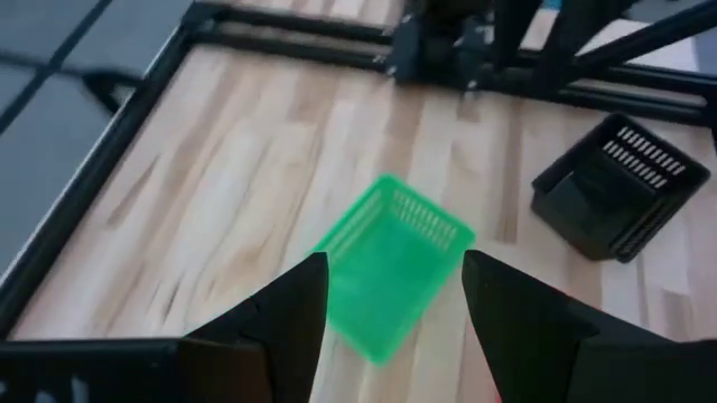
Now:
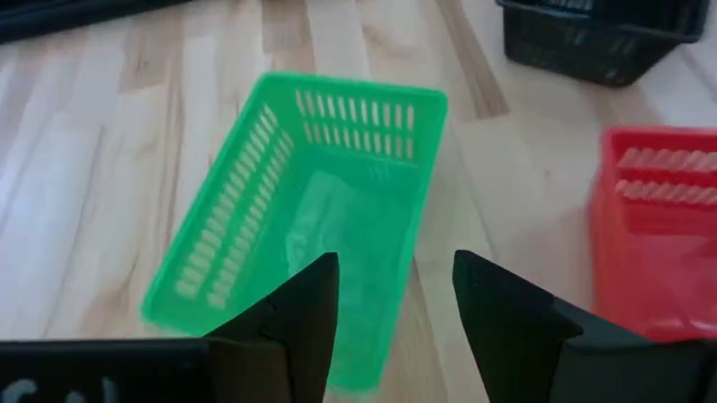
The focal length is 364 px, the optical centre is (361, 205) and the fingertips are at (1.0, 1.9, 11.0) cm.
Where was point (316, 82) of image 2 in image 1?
[409, 191]
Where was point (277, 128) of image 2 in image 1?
[377, 200]
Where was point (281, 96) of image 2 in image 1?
[387, 188]
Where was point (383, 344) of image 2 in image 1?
[397, 340]
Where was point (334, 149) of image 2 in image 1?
[403, 221]
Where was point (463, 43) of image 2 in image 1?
[509, 184]
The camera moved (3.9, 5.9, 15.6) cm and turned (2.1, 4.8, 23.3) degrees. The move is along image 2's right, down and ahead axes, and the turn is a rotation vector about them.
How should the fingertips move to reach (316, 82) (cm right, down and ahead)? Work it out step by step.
In image 1: (409, 191)
Lens distortion: small
With the camera's turn undone = (409, 191) rotated by (-2.1, -4.8, -23.3) degrees = (372, 192)
Parallax in y = 192 - 82 = 110 px
Pixels from centre = 192 - 205 = -13 px
Depth = (focal length * move down - pixels from centre * move ahead) / parallax = (364 * 5.9 - (-13) * 15.6) / 110 = (2147.6 - (-202.8)) / 110 = 2350.4 / 110 = 21.4 cm
Right of the camera = (x - centre x) * depth / focal length = (316 - 361) * 21.4 / 364 = -2.6 cm
Down from the camera = (y - centre y) * depth / focal length = (82 - 205) * 21.4 / 364 = -7.2 cm
Offset = (right, down, depth) - fingertips = (-2.6, -7.2, 21.4) - (1.0, 1.9, 11.0) = (-3.6, -9.1, 10.4) cm
If I closed now, would that point be between the fingertips? no
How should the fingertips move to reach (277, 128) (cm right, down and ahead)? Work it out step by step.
In image 1: (377, 200)
Lens distortion: small
With the camera's turn undone = (377, 200) rotated by (-2.1, -4.8, -23.3) degrees = (347, 213)
Parallax in y = 213 - 128 = 85 px
Pixels from centre = 213 - 205 = 8 px
Depth = (focal length * move down - pixels from centre * move ahead) / parallax = (364 * 5.9 - 8 * 15.6) / 85 = (2147.6 - 124.8) / 85 = 2022.8 / 85 = 23.8 cm
Right of the camera = (x - centre x) * depth / focal length = (277 - 361) * 23.8 / 364 = -5.5 cm
Down from the camera = (y - centre y) * depth / focal length = (128 - 205) * 23.8 / 364 = -5.0 cm
Offset = (right, down, depth) - fingertips = (-5.5, -5.0, 23.8) - (1.0, 1.9, 11.0) = (-6.5, -6.9, 12.8) cm
If I closed now, would that point be between the fingertips? no
